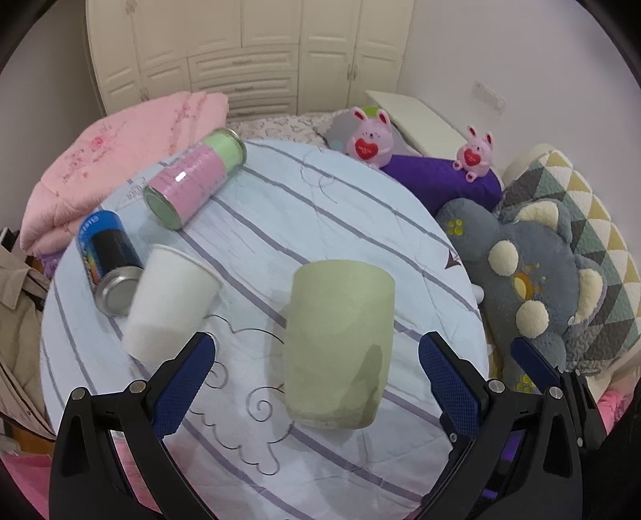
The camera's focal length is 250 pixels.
camera range to pixel column 208, row 411 (centimetres): 15.8
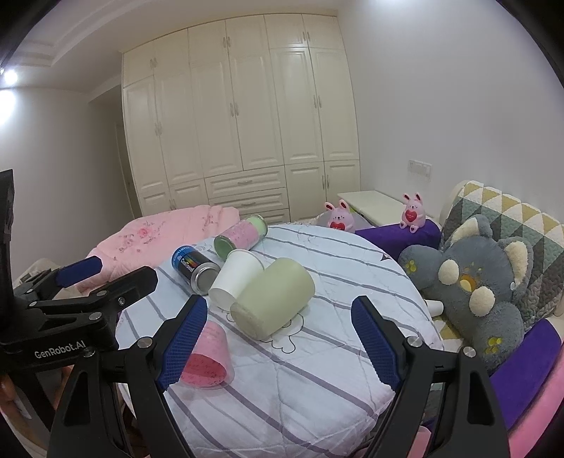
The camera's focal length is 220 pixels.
camera range to pixel column 232, row 221 (centimetres): 149.4
